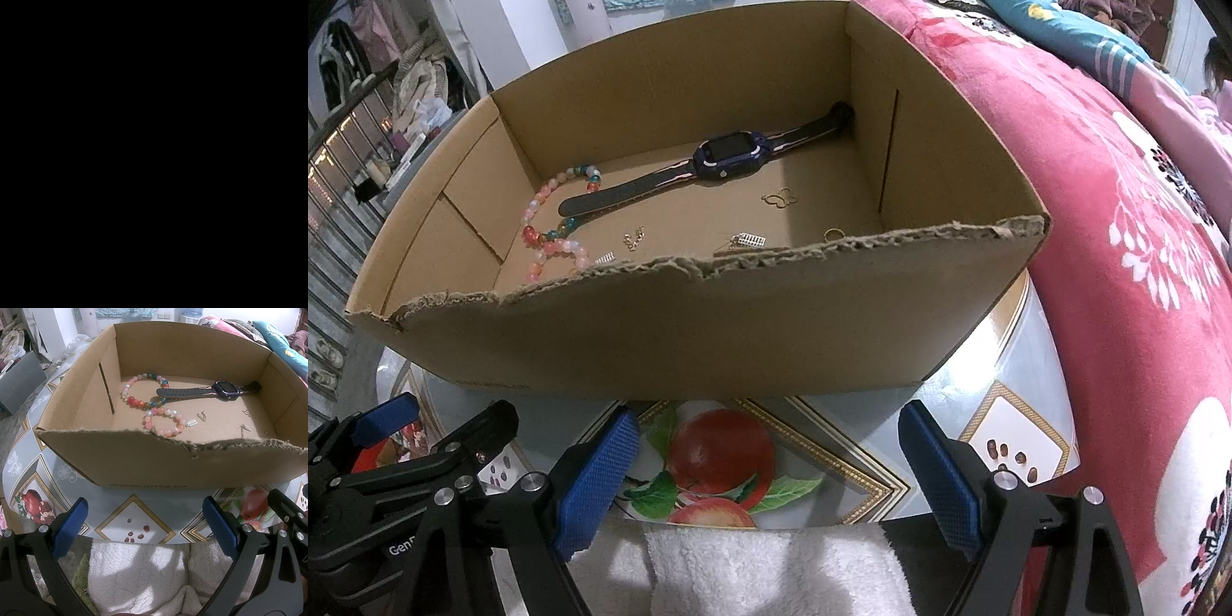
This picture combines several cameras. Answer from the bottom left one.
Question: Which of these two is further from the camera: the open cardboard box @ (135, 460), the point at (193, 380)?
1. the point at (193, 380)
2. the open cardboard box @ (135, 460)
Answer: 1

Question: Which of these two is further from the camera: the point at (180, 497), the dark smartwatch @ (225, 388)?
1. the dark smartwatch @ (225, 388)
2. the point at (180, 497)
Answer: 1

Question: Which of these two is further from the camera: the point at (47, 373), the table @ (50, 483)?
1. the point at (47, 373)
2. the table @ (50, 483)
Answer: 1

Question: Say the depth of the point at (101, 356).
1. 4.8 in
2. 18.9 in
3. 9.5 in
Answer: 1

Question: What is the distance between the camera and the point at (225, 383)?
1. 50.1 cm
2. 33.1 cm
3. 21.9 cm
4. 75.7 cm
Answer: 3

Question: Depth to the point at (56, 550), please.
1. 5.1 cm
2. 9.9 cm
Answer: 1

